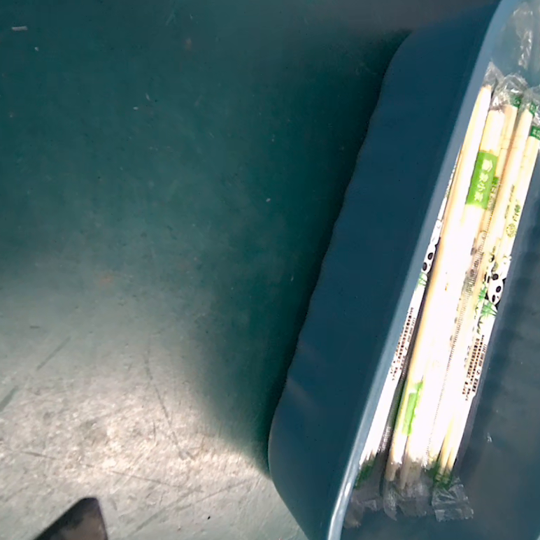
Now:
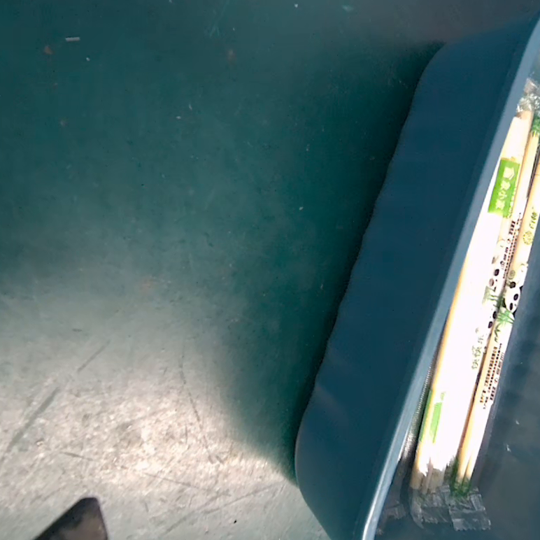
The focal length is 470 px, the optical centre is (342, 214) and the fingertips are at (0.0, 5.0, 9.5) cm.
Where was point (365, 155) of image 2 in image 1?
[334, 145]
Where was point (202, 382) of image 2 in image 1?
[170, 378]
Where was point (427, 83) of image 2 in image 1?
[395, 71]
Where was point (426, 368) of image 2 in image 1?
[394, 361]
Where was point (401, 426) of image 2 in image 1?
[366, 420]
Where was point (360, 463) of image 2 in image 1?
[327, 459]
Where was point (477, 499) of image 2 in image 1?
[459, 489]
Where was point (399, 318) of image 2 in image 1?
[366, 311]
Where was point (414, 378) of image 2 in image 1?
[377, 372]
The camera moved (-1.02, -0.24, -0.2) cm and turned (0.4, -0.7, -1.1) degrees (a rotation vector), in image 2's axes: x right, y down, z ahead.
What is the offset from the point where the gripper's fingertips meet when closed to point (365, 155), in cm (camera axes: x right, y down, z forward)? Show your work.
Same point in image 1: (334, 145)
Lens distortion: small
Without the rotation = (334, 145) rotated by (-0.4, 0.7, 1.1) degrees = (341, 148)
Shift in x = 341 − 365 = -24 px
Pixels from centre = 341 − 342 = -1 px
Depth = (focal length × move right − pixels from centre × move ahead) ÷ shift = (470 × (-1.02) − (-1) × (-0.2)) ÷ (-24) = (-479.4 − 0.2) ÷ (-24) = -479.6 ÷ (-24) = 20.0 cm
Right of the camera = (x − centre x) × depth ÷ focal length = (365 − 342) × 20.0 ÷ 470 = 1.0 cm
Down from the camera = (y − centre y) × depth ÷ focal length = (155 − 214) × 20.0 ÷ 470 = -2.5 cm
Offset = (right, down, depth) − fingertips = (1.0, -2.5, 20.0) − (0.0, 5.0, 9.5) = (1.0, -7.5, 10.5) cm
Between the fingers? no
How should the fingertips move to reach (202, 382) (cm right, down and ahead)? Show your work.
Same point in image 1: (170, 378)
Lens distortion: small
Without the rotation = (170, 378) rotated by (-0.4, 0.7, 1.1) degrees = (173, 378)
Shift in x = 173 − 202 = -29 px
Pixels from centre = 173 − 342 = -169 px
Depth = (focal length × move right − pixels from centre × move ahead) ÷ shift = (470 × (-1.02) − (-169) × (-0.2)) ÷ (-29) = (-479.4 − 33.8) ÷ (-29) = -513.2 ÷ (-29) = 17.7 cm
Right of the camera ≈ -5.3 cm
Down from the camera ≈ 5.9 cm
Offset = (right, down, depth) − fingertips = (-5.3, 5.9, 17.7) − (0.0, 5.0, 9.5) = (-5.3, 0.9, 8.2) cm
Between the fingers? no
